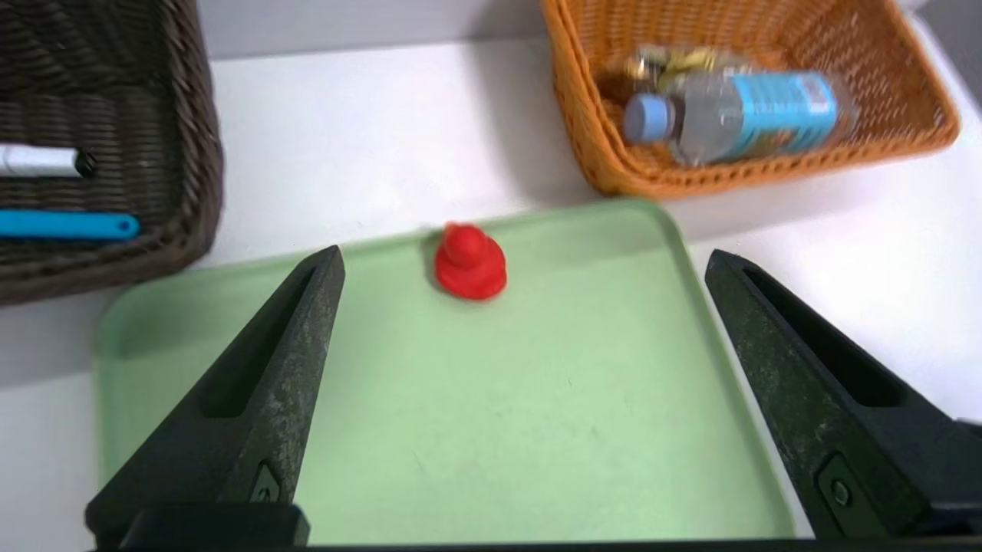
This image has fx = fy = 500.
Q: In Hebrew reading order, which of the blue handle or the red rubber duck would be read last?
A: The blue handle
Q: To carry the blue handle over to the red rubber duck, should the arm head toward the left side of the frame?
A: No
